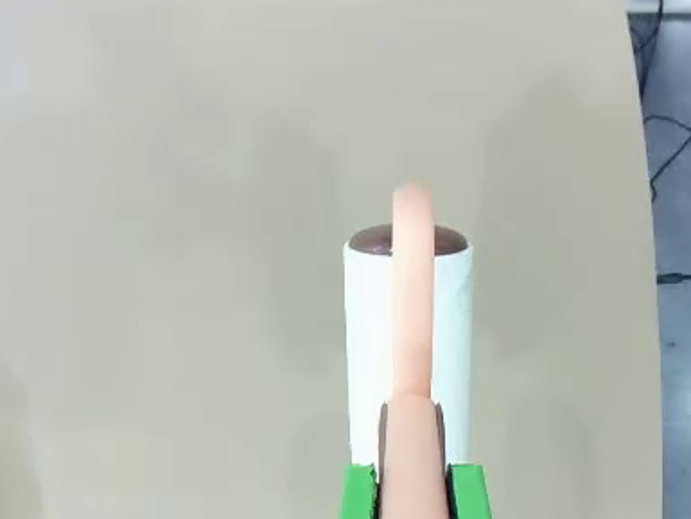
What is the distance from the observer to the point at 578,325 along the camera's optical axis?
0.34 meters

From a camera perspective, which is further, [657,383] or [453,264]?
[657,383]

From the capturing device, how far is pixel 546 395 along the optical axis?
1.138 feet

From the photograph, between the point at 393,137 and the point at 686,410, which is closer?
the point at 393,137

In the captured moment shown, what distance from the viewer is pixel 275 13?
0.39 m

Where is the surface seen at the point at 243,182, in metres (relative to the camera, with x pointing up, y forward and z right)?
(0.047, 0.392, -0.062)

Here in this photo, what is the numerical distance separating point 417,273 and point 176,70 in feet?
0.98

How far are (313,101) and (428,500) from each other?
0.967ft

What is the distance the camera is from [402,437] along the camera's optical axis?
0.14 metres

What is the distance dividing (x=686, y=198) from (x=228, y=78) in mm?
1033

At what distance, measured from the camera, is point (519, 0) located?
13.75 inches

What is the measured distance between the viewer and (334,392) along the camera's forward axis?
37.8cm

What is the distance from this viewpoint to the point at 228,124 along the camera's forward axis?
394 mm

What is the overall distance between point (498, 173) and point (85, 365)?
298 mm

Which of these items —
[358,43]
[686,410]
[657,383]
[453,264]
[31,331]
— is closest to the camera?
[453,264]

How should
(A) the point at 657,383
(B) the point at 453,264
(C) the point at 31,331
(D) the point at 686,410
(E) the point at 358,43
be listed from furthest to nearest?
(D) the point at 686,410 → (C) the point at 31,331 → (E) the point at 358,43 → (A) the point at 657,383 → (B) the point at 453,264

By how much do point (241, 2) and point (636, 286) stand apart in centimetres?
29.3

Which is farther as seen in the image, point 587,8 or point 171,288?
point 171,288

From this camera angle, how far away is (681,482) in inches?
44.45

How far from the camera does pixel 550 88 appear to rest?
1.134 feet

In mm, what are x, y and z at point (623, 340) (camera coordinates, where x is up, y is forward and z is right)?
(-43, 336, 153)

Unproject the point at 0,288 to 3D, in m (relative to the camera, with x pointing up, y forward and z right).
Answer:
(-0.015, 0.444, -0.259)

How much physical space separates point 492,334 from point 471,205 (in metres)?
0.07
